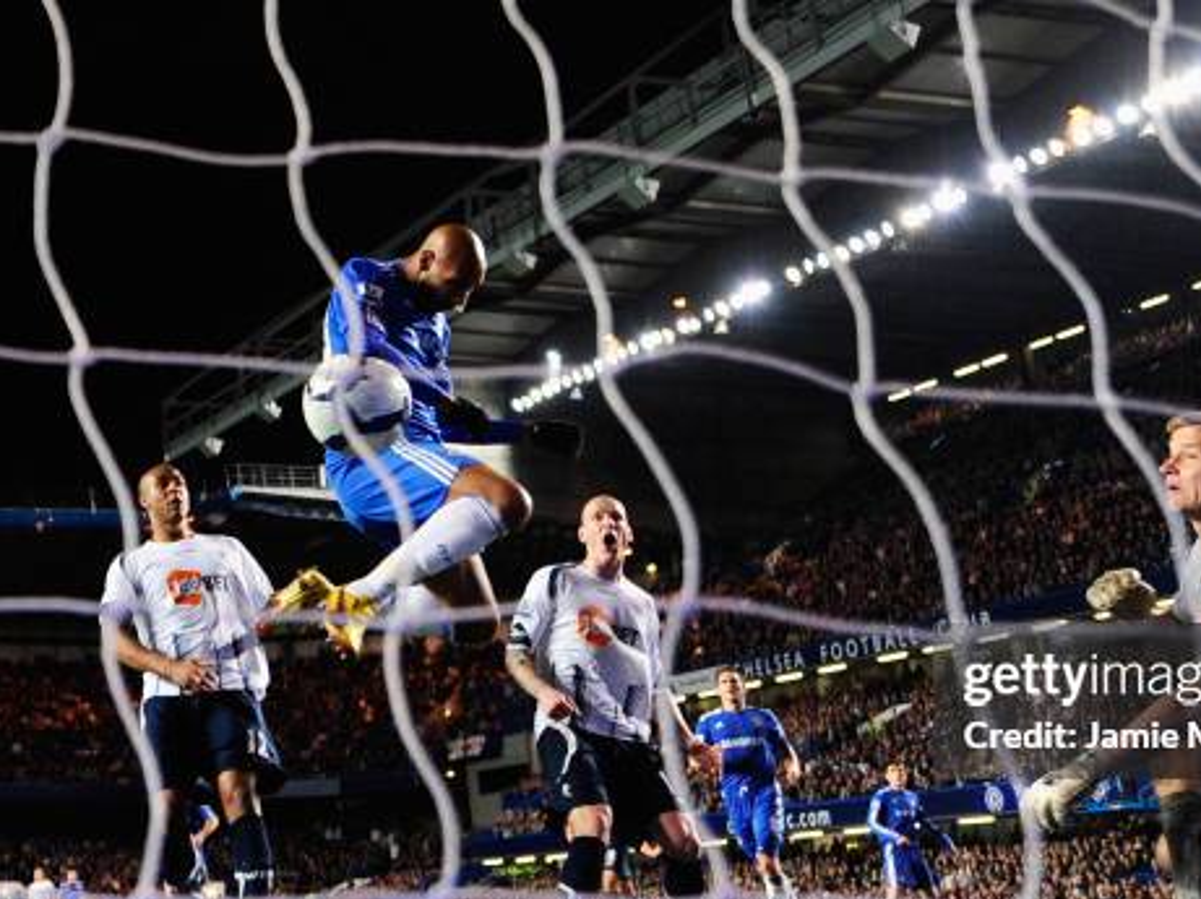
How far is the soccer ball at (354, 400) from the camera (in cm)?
508.2
